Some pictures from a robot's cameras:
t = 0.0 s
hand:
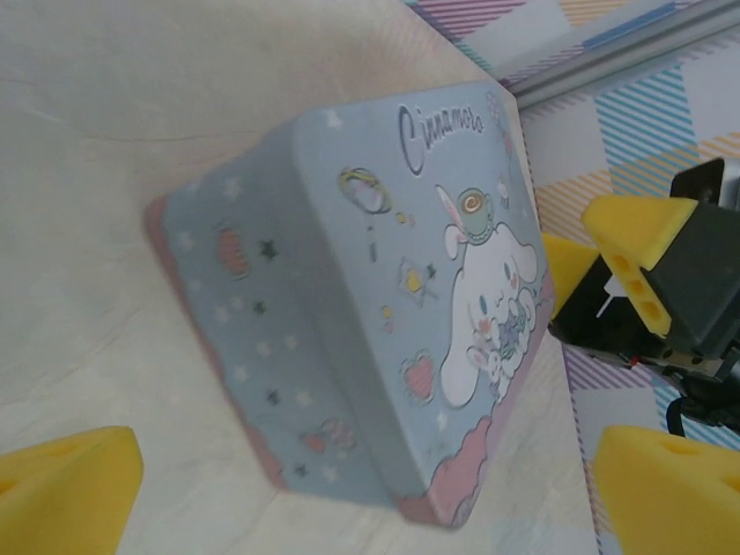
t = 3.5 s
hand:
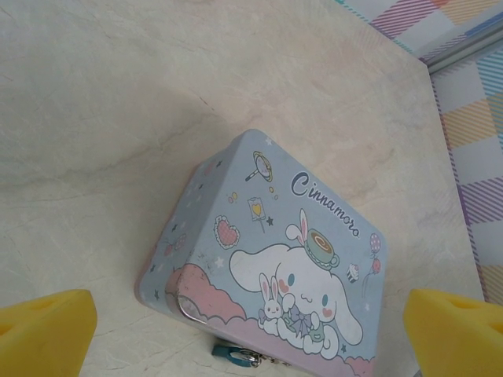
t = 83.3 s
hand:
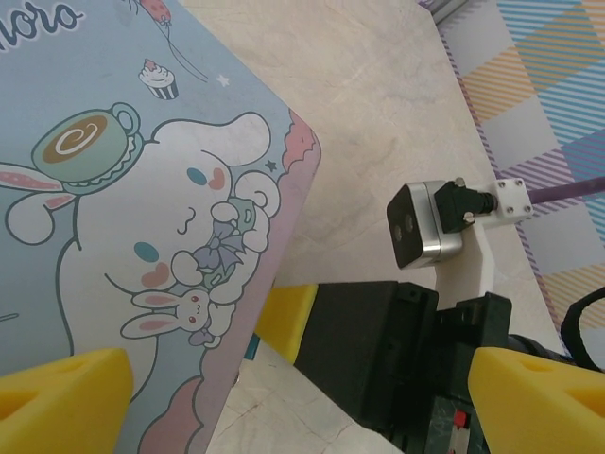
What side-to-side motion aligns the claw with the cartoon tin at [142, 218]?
5.1 cm left.
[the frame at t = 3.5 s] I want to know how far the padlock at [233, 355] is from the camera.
Roughly 21.1 cm.
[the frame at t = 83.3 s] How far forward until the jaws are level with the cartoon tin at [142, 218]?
Roughly 4.1 cm.
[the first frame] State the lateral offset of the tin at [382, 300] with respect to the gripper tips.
0.4 cm right.
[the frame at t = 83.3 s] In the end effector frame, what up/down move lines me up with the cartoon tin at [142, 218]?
2.3 cm up.
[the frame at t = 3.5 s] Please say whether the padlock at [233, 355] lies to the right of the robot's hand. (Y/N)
N.
